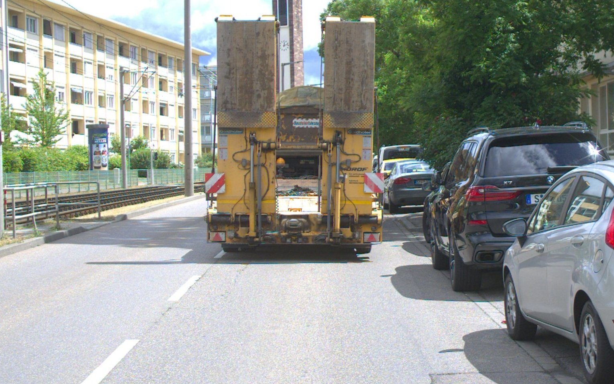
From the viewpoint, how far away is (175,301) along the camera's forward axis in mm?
14636

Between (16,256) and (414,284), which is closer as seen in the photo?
(414,284)

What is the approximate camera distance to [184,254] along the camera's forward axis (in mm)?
21080

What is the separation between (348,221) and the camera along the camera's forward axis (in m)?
19.2

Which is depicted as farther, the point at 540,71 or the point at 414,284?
the point at 540,71

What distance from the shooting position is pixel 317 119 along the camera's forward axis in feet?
99.9

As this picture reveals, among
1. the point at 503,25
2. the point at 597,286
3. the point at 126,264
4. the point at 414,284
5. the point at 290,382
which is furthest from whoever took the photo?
the point at 503,25

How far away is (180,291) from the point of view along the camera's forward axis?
51.0 ft

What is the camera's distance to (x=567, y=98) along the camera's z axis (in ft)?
93.7

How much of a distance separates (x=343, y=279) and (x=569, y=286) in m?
7.92

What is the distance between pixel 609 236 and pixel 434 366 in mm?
2026

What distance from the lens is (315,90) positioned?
3067 centimetres

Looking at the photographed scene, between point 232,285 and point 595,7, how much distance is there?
14884 millimetres

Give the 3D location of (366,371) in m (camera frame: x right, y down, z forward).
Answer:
(0.43, 1.29, 9.94)

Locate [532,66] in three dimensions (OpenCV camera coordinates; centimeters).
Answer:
(455, -253, 2784)

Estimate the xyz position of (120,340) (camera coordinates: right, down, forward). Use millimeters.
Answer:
(-1540, 1216, 11440)

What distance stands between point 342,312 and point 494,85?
1626 cm

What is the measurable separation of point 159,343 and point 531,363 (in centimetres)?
313

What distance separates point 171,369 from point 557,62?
20.8 meters

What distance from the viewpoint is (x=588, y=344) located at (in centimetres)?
916

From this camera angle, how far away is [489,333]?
11.9 meters

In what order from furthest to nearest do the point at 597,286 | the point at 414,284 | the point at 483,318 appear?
the point at 414,284 → the point at 483,318 → the point at 597,286

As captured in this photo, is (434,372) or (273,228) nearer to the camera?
(434,372)
